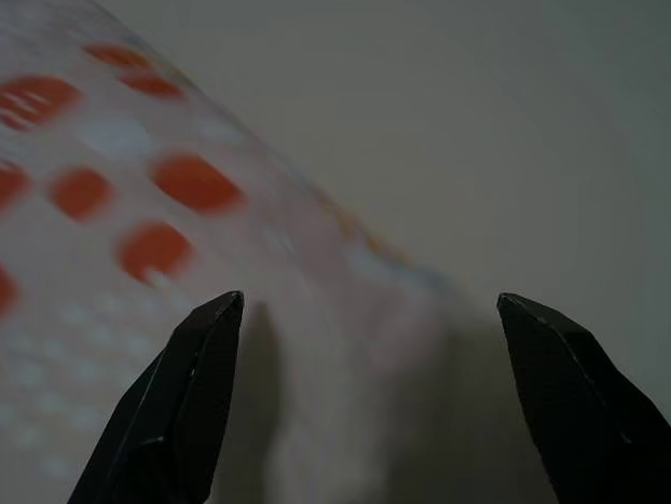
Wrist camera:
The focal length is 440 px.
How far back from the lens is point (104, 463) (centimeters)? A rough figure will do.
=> approx. 6 centimeters
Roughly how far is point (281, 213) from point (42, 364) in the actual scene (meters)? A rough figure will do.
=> approx. 0.08 meters
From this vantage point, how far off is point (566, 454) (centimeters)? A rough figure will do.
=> approx. 8 centimeters
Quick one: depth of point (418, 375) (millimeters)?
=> approx. 120 millimeters
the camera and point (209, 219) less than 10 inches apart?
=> yes
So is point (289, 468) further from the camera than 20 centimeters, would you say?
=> no
